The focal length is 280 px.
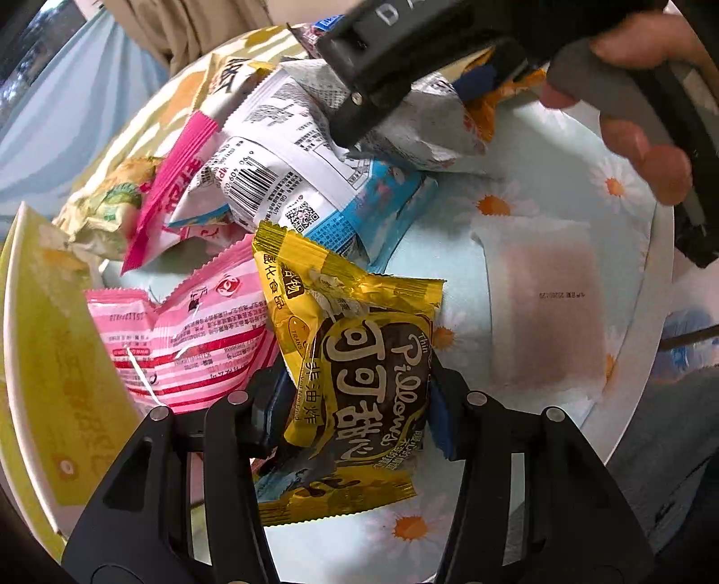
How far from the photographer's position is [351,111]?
0.328 feet

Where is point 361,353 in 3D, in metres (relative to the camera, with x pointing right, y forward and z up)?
(0.001, 0.082, -0.024)

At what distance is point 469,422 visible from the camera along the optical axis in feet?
0.231

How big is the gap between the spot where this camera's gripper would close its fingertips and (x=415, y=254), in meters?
0.070

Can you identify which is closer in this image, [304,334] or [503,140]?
[304,334]

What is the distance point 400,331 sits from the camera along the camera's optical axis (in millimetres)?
90

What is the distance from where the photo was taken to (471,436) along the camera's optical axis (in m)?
0.065

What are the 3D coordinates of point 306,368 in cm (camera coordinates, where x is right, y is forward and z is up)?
(-1.5, 7.6, -2.7)

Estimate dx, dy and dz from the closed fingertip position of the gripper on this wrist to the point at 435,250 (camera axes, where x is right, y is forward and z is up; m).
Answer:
(0.048, 0.035, 0.050)

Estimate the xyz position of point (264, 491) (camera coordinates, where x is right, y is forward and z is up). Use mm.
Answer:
(-34, 74, -79)

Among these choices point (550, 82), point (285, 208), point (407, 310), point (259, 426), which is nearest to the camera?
point (259, 426)

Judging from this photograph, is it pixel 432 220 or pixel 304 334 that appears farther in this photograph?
pixel 432 220

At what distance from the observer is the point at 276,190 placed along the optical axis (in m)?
0.114

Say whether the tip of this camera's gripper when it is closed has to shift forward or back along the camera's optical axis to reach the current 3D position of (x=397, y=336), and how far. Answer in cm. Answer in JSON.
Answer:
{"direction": "back", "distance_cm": 4.2}

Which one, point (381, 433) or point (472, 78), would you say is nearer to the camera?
point (381, 433)

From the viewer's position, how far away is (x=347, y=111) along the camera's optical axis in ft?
0.337

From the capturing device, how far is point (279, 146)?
11.2 centimetres

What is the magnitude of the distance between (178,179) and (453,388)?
6.52 inches

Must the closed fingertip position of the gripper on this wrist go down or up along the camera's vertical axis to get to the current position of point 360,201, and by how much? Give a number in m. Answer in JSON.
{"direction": "up", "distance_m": 0.069}

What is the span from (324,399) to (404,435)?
0.037 meters

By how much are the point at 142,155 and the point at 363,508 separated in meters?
0.913

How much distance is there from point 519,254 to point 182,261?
0.794 ft

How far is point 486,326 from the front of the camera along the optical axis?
0.471ft

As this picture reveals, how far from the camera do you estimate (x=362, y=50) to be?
2.45 inches

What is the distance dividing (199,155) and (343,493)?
17.7 cm

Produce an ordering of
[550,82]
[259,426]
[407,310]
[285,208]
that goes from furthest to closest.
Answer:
[550,82], [285,208], [407,310], [259,426]

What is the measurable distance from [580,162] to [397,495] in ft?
0.899
